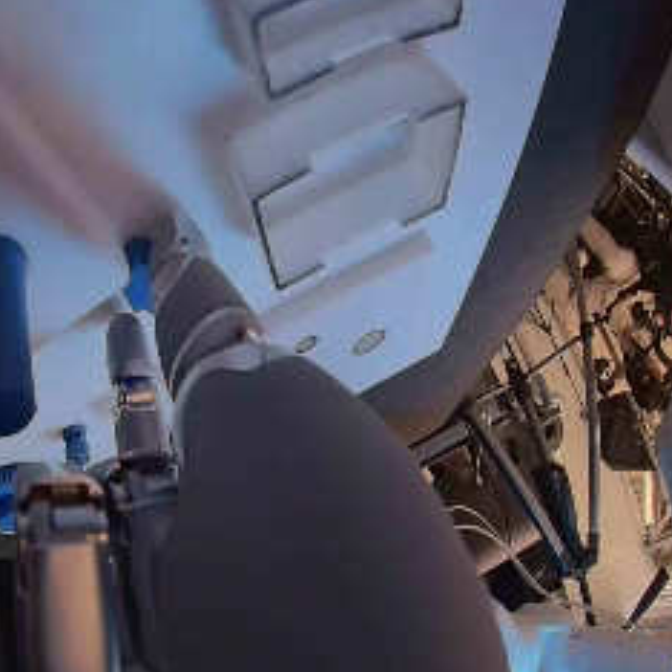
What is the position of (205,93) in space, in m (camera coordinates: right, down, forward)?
(-0.029, -0.050, 0.089)

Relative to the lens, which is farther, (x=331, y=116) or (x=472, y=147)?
(x=472, y=147)

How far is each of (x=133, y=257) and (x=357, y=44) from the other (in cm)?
7.8

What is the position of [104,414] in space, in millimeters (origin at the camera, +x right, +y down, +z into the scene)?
(-115, 30, 169)

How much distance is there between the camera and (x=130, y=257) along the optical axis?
10.5cm

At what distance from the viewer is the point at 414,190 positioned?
13.5 cm

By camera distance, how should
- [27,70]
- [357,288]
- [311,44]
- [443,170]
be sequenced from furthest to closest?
[357,288] > [443,170] > [311,44] > [27,70]

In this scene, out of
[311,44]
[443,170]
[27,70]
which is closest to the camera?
[27,70]

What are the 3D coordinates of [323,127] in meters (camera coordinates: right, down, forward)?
(-0.001, -0.044, 0.101)

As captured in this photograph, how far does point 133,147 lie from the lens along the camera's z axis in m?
0.087

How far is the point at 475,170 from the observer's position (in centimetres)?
17.0

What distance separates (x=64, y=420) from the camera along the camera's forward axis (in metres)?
0.153

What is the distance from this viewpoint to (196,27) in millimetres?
76

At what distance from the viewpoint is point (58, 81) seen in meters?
0.065

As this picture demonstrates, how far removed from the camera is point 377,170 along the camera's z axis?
0.135 meters

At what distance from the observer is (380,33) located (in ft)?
0.298

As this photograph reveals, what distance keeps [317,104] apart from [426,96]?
0.030 metres

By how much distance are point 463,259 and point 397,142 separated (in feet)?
0.371

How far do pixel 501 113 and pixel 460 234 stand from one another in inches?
2.51

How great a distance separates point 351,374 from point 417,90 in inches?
7.58

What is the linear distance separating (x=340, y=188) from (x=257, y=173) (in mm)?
43

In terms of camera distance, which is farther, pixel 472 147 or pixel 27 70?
pixel 472 147

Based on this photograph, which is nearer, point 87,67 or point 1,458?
point 87,67
